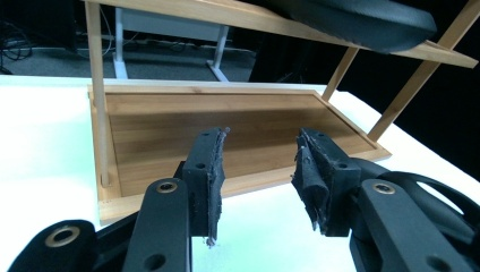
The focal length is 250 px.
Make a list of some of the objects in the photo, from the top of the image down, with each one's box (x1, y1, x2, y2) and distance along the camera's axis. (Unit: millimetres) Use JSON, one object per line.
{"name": "white desk", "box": [113, 8, 229, 82], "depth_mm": 1573}
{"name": "white desk", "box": [0, 76, 480, 272], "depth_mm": 235}

